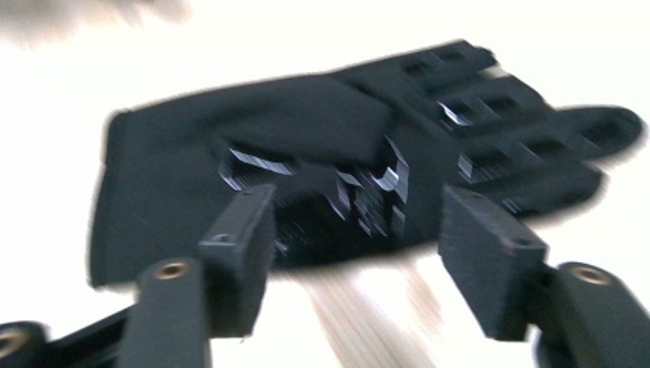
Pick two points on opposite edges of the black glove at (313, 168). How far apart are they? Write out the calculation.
Actual size ≈ 23.2 cm
Edges: (95, 212), (618, 108)
Size in the image = sqrt((618 - 95)^2 + (212 - 108)^2) = 533 px
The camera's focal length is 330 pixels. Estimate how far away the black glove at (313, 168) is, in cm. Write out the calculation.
Depth = focal length * actual size / size in the image = 330 * 23.2 / 533 = 14.4 cm
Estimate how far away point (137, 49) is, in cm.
19.7
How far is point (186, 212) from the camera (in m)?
0.13
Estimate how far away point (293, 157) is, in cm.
14.0
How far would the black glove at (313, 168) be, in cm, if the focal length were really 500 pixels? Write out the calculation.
Depth = focal length * actual size / size in the image = 500 * 23.2 / 533 = 21.8 cm
